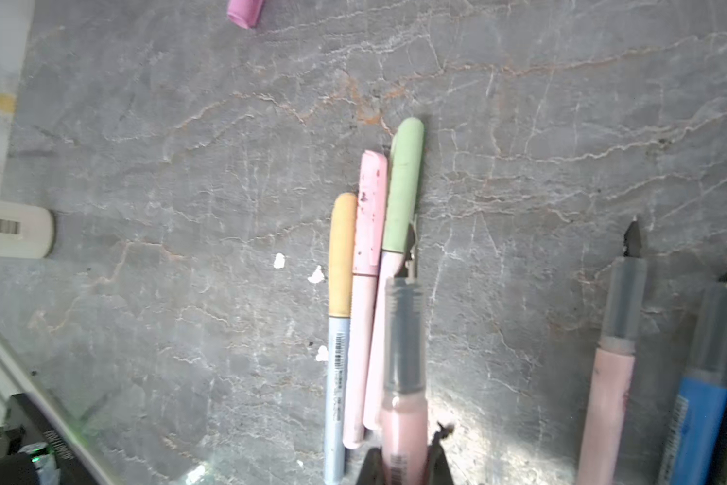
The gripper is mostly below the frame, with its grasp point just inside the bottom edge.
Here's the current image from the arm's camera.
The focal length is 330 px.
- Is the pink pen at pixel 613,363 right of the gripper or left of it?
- right
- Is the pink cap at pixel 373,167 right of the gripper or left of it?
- left
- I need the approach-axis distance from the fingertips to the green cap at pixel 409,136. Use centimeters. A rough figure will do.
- 10 cm
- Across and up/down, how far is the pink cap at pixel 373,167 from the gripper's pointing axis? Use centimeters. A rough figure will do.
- left by 1 cm, up by 6 cm
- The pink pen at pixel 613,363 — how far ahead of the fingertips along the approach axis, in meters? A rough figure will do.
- 0.03 m
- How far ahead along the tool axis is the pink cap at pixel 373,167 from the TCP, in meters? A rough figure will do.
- 0.10 m
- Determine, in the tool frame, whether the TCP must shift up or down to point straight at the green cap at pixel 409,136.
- up
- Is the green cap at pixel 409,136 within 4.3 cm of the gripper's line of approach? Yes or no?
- no
